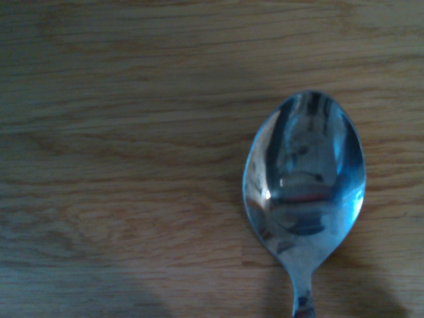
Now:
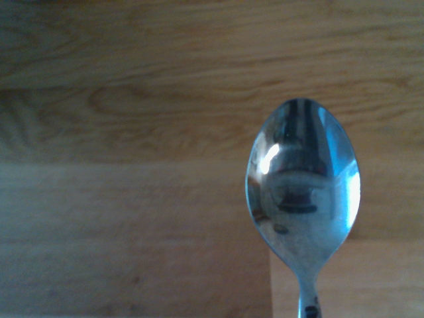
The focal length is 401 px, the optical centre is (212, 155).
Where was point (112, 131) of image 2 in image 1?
[0, 211]
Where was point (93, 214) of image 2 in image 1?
out of view
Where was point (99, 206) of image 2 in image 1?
out of view
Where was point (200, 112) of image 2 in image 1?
[142, 183]
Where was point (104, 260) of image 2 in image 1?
out of view
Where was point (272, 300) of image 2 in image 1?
out of view
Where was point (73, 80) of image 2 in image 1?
out of view
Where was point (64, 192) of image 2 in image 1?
out of view
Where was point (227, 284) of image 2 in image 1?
out of view
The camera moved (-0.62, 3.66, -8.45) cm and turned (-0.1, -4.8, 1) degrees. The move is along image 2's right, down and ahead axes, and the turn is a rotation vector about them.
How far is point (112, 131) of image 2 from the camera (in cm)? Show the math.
Same point in image 1: (0, 211)
Lens distortion: small
Without the rotation = (0, 211) rotated by (0.1, 4.8, -1) degrees = (42, 211)
Shift in y = 211 - 131 = 80 px
Pixels from centre = 211 - 155 = 56 px
Depth = (focal length * move down - pixels from centre * move ahead) / shift = (401 * 3.66 - 56 * (-8.45)) / 80 = (1467.66 - (-473.2)) / 80 = 1940.86 / 80 = 24.3 cm
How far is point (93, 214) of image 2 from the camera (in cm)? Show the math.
Same point in image 1: out of view, so can't triangulate
Depth by eye ≈ 24.3 cm
